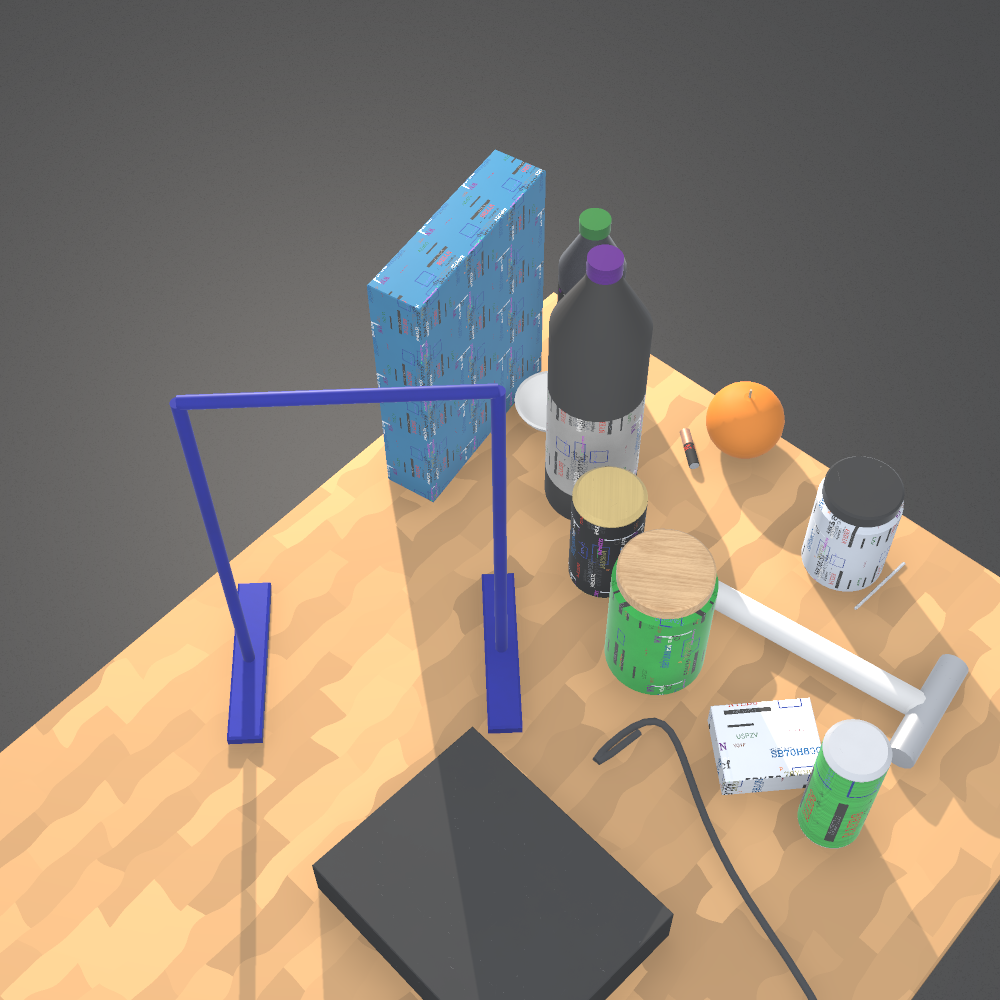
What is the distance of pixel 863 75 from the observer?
3139 mm

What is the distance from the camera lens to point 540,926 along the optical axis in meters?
1.157

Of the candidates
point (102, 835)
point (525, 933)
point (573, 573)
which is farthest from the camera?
point (573, 573)

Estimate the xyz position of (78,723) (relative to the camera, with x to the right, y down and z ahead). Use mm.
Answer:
(-369, 195, 1317)

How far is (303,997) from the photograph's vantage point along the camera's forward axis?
1.175 metres

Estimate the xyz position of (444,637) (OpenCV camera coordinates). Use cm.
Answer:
(-5.0, 12.5, 136.6)

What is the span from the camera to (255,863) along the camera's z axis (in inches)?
48.83

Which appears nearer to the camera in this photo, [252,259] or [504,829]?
[504,829]

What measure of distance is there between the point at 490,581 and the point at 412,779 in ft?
0.747

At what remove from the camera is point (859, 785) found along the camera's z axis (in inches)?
45.00

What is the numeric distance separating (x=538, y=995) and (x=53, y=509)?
1.612 m

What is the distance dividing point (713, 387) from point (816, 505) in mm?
1324

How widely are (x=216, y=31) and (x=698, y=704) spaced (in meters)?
2.388

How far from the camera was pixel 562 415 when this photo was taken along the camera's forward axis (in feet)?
4.349

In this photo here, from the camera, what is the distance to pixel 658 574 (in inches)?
48.67

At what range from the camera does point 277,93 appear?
122.78 inches
